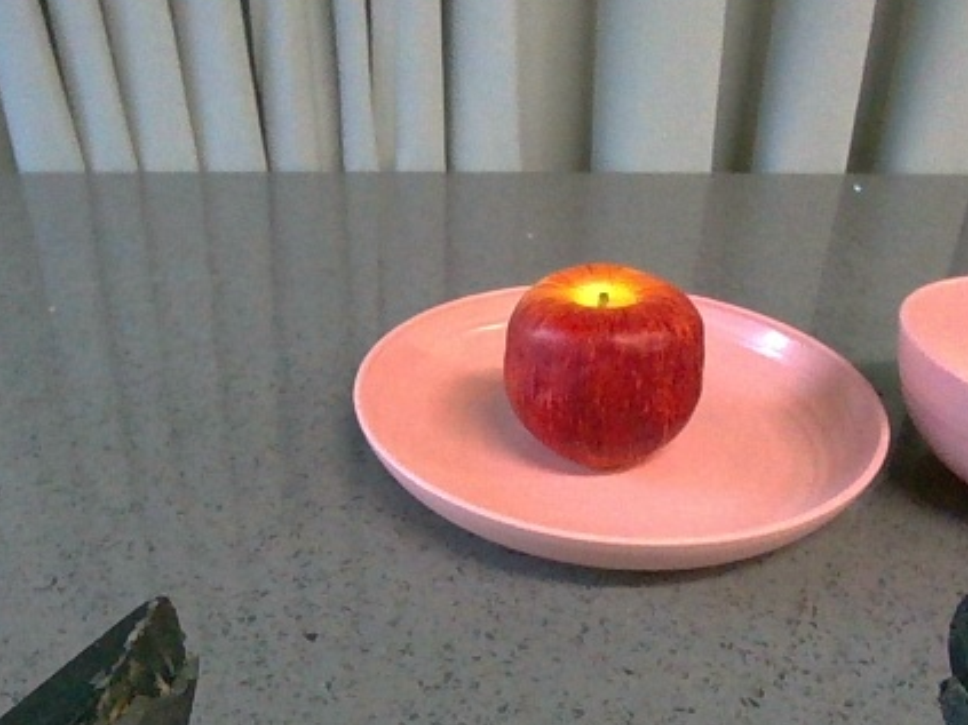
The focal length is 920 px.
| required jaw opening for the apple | 0.068m |
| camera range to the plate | 0.331m |
